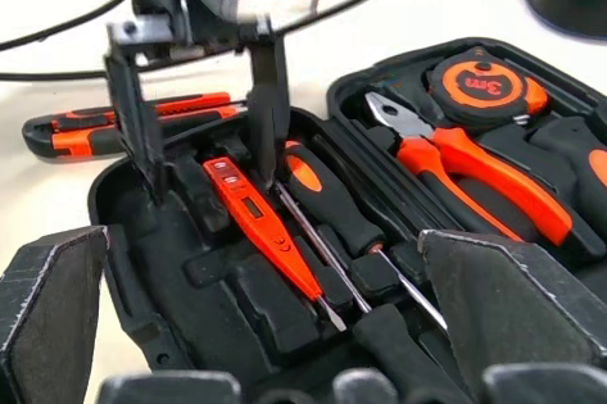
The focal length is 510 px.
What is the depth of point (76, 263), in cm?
8.4
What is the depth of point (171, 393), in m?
0.050
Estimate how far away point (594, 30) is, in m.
0.361
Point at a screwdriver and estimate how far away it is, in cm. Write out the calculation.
Position in the image: (244, 202)
Endpoints: (264, 254), (289, 235)
Size in the image = √((289 - 264)² + (254 - 235)²) = 31 px
Real size ≈ 1.6 cm
Depth = focal length × real size / size in the image = 510 × 1.6 / 31 = 26.3 cm
